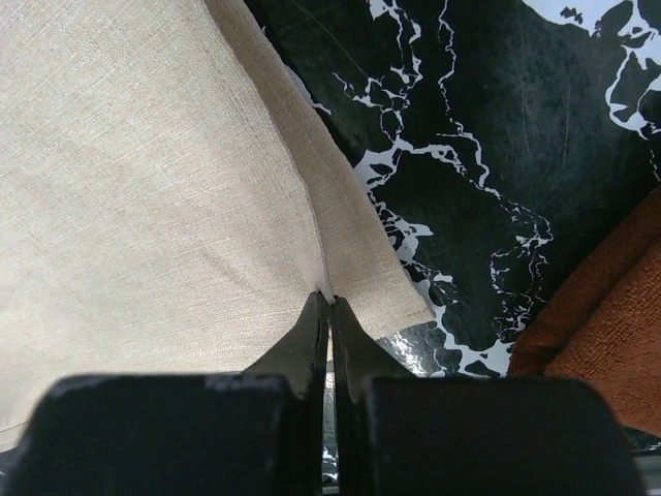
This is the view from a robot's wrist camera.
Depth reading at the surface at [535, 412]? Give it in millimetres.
32
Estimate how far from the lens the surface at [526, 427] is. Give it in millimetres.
31
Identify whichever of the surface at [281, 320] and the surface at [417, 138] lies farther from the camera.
surface at [281, 320]
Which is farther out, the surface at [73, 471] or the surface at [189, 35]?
surface at [189, 35]
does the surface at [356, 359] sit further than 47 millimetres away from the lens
yes
